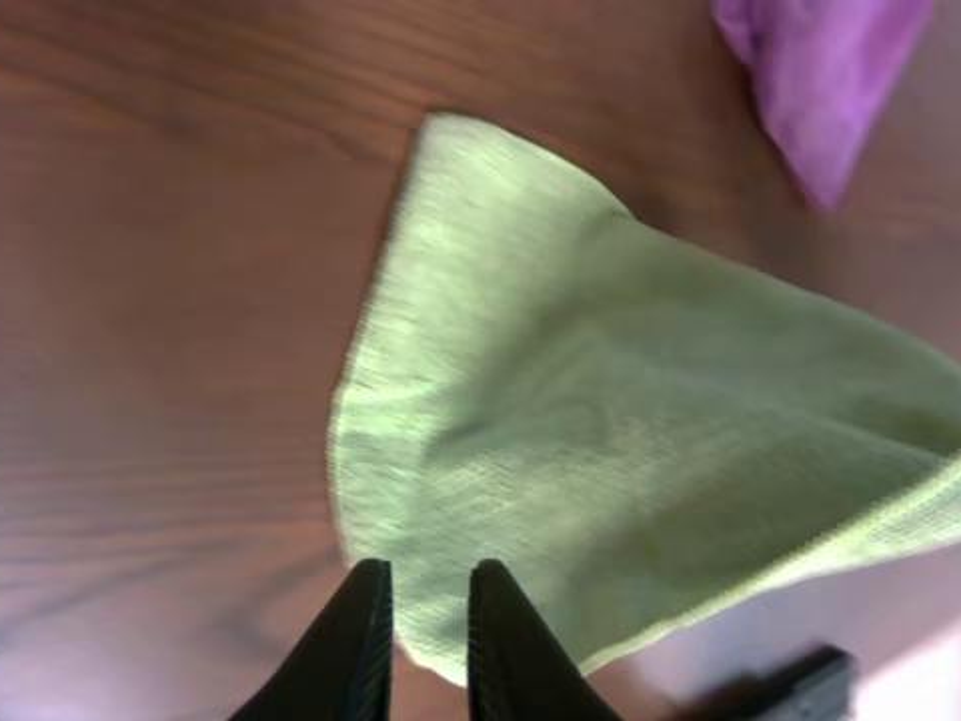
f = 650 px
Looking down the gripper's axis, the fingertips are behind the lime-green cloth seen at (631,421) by 19 cm.
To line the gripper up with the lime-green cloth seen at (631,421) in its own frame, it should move 10 cm to the right and 8 cm down.
